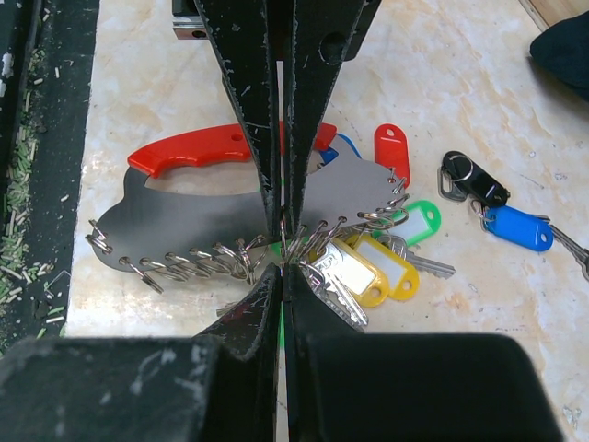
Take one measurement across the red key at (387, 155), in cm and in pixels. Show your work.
Actual span ≈ 2.1 cm
Edges: (374, 157), (407, 154)
Span in the image = sqrt((407 - 374)^2 + (157 - 154)^2) = 33 px
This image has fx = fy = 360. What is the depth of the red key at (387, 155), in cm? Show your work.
Depth = focal length * actual span / span in the image = 360 * 2.1 / 33 = 22.9 cm
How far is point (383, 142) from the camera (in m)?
0.227
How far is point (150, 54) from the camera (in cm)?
22.0
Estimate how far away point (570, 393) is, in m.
0.207
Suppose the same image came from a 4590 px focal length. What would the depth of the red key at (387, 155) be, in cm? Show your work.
Depth = focal length * actual span / span in the image = 4590 * 2.1 / 33 = 292.1 cm
